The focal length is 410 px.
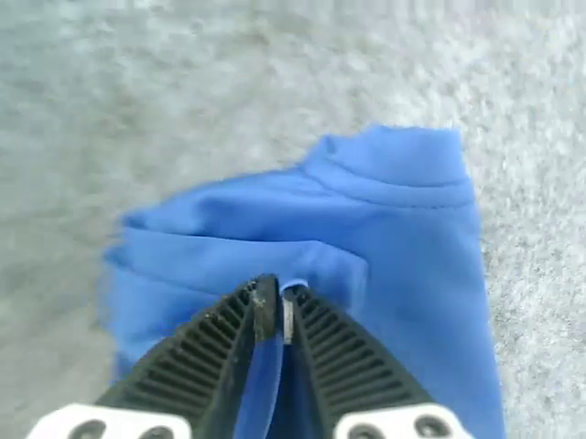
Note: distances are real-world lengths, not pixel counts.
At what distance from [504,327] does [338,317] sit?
109 mm

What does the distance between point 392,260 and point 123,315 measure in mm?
95

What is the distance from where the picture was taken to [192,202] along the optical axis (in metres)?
0.138

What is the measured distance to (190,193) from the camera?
0.459 feet

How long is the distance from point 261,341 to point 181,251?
0.040 metres

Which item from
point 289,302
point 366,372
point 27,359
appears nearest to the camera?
point 366,372

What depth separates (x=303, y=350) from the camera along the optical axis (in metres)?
0.098

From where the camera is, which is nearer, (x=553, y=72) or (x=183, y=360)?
(x=183, y=360)

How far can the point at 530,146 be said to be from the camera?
0.172 meters

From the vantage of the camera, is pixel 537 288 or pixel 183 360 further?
pixel 537 288

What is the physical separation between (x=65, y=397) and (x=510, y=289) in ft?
0.591

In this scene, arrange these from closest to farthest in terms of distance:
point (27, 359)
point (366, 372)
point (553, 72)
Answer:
point (366, 372) < point (27, 359) < point (553, 72)

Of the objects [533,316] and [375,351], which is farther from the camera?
[533,316]

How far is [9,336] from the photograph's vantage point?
5.51 inches

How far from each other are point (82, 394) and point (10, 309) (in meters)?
0.039

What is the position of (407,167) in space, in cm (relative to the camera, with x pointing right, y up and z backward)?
(3.8, 1.9, -14.8)

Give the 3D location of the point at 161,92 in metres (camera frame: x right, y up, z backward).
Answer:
(-0.048, 0.043, -0.140)

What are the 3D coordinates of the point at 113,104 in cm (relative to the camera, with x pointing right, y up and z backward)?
(-6.3, 3.8, -13.7)

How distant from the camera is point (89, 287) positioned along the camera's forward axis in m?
0.143

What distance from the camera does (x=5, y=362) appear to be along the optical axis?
14.1 cm

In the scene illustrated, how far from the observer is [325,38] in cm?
14.8

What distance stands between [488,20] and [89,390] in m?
0.203

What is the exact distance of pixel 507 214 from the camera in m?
0.174
